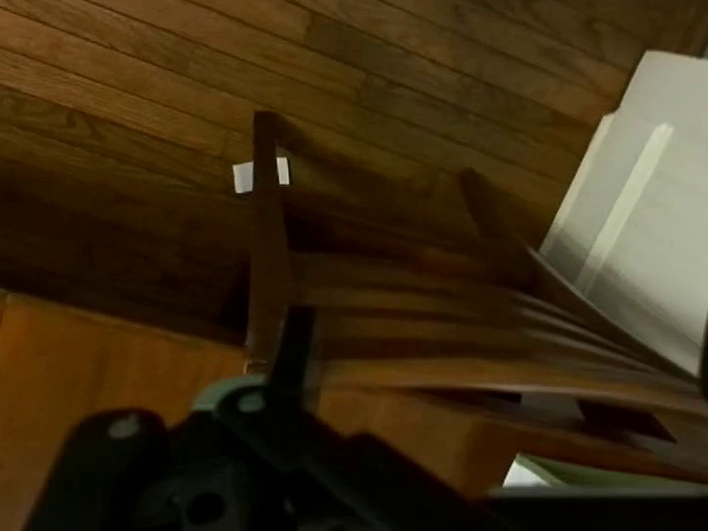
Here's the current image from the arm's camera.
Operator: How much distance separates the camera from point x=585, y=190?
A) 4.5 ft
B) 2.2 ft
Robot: A
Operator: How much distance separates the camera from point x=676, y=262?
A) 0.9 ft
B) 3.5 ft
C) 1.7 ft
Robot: B
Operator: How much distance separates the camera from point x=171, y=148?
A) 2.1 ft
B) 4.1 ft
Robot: B
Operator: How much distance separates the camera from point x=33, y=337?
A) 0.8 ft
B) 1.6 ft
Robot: B
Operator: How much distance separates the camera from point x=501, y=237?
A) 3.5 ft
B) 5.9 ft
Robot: A
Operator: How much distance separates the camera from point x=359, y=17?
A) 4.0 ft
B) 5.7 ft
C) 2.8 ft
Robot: A
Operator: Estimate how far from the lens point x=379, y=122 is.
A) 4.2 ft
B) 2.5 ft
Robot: A
